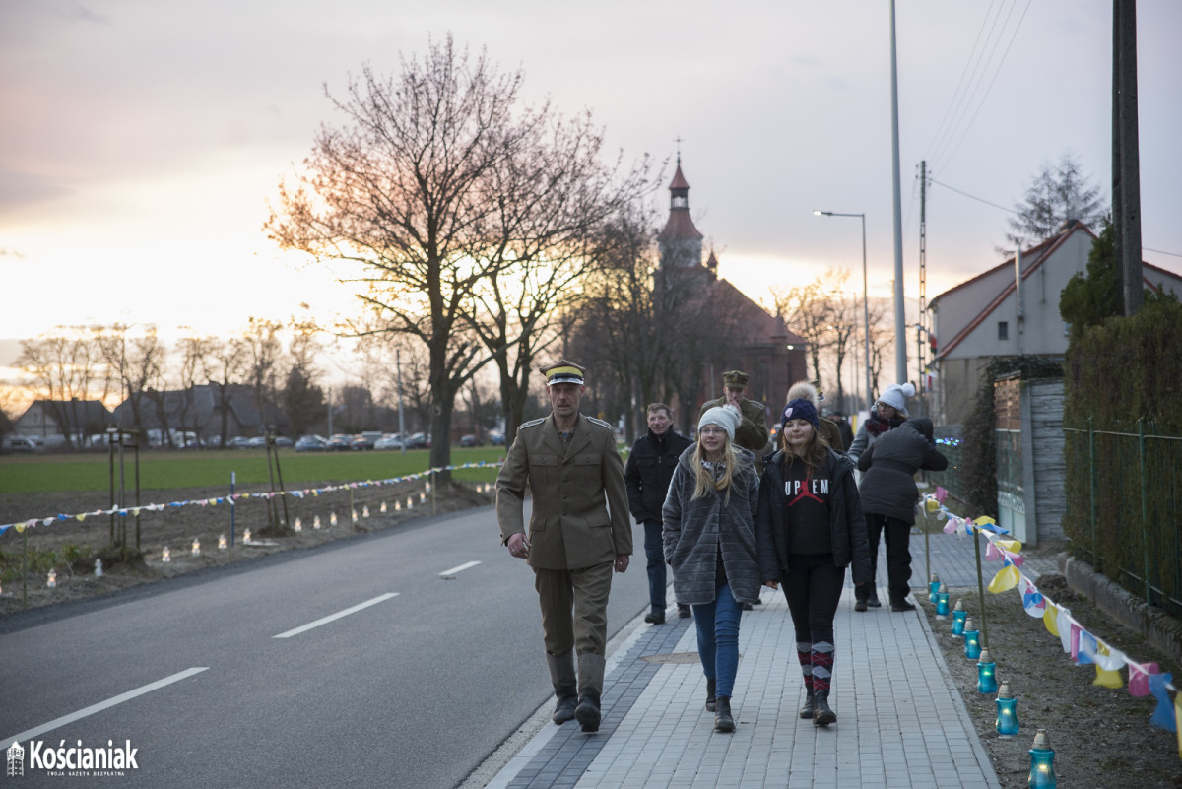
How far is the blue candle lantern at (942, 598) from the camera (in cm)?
992.2
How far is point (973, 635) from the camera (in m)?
8.008
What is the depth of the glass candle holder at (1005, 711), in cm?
588.7
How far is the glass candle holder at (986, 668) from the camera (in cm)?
687.1
